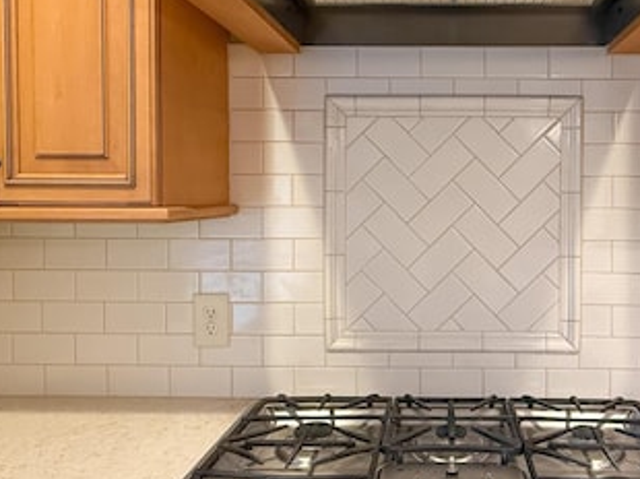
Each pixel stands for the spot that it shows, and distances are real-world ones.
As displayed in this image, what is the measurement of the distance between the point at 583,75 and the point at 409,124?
0.42 m

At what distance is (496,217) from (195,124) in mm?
690

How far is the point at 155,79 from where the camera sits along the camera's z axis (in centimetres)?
130

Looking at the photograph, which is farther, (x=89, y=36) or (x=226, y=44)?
(x=226, y=44)

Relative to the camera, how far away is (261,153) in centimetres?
168

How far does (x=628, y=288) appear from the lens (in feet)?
5.06

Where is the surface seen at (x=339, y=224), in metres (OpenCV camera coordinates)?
(0.05, -0.04, 1.66)

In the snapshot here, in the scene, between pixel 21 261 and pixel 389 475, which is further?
pixel 21 261

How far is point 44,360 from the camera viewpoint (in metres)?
1.80

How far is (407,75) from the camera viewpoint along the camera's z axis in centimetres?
160

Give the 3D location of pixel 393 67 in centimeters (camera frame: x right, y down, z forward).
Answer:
(17, -40, 160)

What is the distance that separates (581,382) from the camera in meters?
1.58

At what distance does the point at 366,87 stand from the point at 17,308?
963mm

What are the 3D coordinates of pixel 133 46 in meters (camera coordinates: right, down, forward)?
(-0.32, -0.34, 1.30)

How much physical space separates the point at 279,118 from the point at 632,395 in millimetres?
1053

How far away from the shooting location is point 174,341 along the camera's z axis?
68.9 inches

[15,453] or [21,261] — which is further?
[21,261]

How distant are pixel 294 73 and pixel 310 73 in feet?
0.13

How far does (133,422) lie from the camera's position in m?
1.61

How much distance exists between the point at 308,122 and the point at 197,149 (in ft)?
0.95

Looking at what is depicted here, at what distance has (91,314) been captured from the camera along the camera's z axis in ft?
5.80
